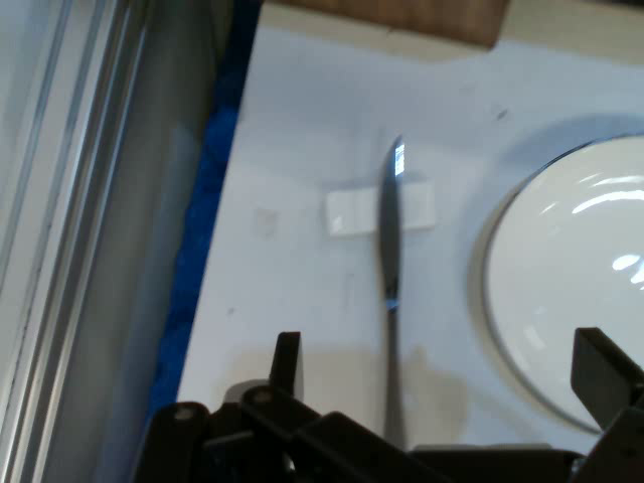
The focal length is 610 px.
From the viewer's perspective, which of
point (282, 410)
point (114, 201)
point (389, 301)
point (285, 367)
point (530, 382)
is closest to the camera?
point (282, 410)

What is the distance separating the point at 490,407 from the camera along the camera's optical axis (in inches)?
15.64

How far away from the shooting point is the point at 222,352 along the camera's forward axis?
0.443m

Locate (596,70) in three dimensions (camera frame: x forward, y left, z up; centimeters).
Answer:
(40.8, -18.2, 11.3)

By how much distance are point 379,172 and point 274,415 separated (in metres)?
0.328

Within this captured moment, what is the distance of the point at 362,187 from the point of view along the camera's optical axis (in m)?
0.435

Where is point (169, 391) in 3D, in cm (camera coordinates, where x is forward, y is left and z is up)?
(66.2, 16.6, -16.4)

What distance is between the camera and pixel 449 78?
43.0 cm

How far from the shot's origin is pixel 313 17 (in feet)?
1.506

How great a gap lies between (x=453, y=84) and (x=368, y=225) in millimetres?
117

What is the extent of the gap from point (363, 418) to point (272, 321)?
0.092 metres

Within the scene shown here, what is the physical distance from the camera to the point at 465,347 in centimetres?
40.5

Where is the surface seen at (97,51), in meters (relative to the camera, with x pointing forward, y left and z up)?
(0.498, 0.183, 0.154)

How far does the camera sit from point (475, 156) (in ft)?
1.377

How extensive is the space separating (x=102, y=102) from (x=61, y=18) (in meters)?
0.077

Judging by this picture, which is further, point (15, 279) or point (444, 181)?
point (15, 279)

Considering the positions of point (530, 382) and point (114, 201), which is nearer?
point (530, 382)

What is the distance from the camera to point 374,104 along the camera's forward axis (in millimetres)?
441

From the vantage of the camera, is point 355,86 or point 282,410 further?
point 355,86

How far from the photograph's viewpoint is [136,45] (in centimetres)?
53.2

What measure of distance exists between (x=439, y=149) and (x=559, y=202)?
88 millimetres

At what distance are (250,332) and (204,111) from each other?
0.368m

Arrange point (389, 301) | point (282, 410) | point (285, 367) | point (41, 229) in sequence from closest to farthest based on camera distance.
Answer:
point (282, 410), point (285, 367), point (389, 301), point (41, 229)
